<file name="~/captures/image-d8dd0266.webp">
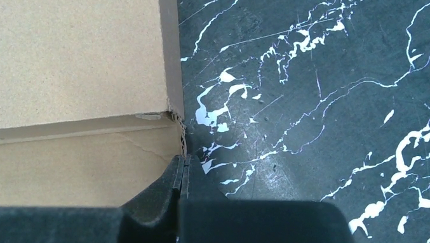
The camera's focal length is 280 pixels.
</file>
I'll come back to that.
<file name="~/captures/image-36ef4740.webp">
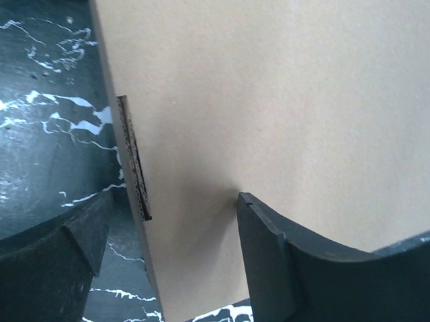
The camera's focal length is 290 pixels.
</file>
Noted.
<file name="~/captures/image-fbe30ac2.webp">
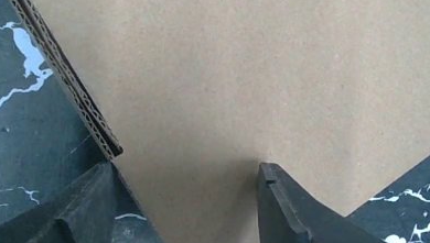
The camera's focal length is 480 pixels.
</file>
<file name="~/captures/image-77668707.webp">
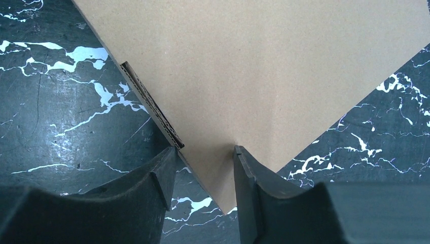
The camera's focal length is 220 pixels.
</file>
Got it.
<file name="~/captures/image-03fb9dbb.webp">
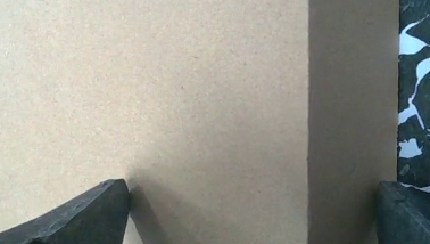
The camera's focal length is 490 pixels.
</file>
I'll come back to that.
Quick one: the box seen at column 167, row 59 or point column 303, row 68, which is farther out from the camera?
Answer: the box seen at column 167, row 59
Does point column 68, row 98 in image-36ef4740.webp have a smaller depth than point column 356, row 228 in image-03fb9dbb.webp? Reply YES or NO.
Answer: NO
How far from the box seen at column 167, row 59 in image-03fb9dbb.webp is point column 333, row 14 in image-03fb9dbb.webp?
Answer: 49 millimeters
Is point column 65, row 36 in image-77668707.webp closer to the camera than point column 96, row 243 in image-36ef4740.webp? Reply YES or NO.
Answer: NO
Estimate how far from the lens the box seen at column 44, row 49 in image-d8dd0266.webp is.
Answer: 133 millimeters
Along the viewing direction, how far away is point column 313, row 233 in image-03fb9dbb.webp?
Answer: 117 millimeters
